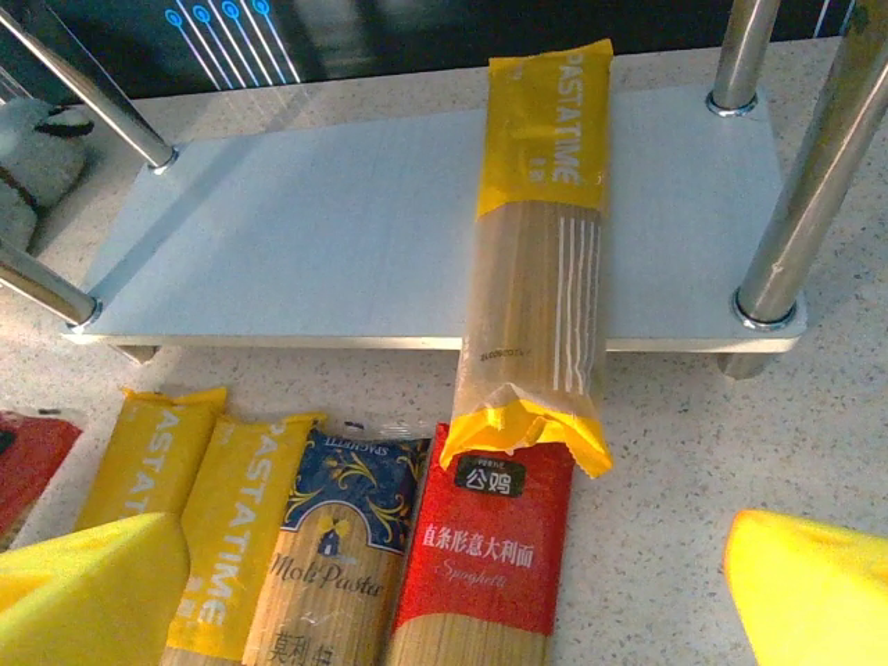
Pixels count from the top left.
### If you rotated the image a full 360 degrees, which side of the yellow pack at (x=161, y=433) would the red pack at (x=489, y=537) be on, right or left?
Right

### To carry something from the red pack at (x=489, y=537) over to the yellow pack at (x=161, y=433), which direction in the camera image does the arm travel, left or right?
Left

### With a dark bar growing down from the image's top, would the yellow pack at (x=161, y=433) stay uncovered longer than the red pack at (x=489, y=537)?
No

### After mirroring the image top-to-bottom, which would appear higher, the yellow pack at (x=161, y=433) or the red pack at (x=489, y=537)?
The red pack

